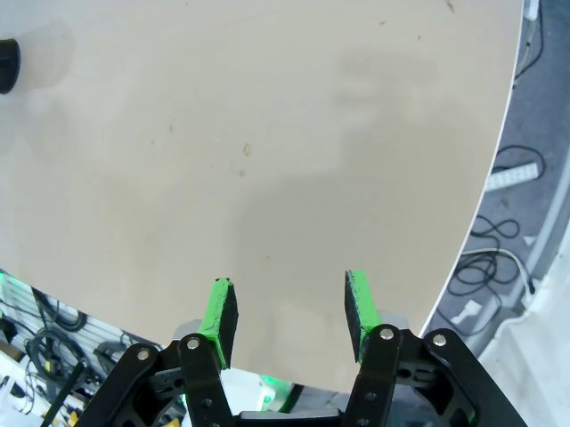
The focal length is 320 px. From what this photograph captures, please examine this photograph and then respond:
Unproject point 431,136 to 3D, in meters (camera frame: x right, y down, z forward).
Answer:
(0.127, -0.073, 0.256)

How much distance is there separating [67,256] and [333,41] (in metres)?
0.416

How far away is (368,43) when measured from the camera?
0.235m

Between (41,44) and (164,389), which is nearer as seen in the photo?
(164,389)

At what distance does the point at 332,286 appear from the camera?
326mm

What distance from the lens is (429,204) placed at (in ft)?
0.913

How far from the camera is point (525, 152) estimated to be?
1.013 meters

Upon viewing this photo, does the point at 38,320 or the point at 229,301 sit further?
the point at 38,320

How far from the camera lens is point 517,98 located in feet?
3.124

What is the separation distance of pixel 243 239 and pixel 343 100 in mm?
163

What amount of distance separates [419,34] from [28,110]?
1.466 feet

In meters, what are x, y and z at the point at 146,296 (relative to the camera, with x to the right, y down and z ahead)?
(-0.173, 0.096, 0.371)

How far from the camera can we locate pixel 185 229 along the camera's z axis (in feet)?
1.067

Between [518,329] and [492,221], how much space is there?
552mm

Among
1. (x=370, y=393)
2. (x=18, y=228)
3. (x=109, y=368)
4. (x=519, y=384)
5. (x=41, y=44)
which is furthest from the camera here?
(x=519, y=384)

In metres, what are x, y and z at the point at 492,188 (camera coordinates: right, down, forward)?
(0.810, -0.125, 1.086)

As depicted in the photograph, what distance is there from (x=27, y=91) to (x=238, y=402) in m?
0.618

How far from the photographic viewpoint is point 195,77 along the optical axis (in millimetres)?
266

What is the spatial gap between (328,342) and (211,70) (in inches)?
12.36

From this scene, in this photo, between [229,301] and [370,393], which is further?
[229,301]

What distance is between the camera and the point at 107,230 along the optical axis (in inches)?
13.50

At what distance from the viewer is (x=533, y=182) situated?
1.046 meters

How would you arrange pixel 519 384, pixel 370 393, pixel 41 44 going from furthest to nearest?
1. pixel 519 384
2. pixel 41 44
3. pixel 370 393
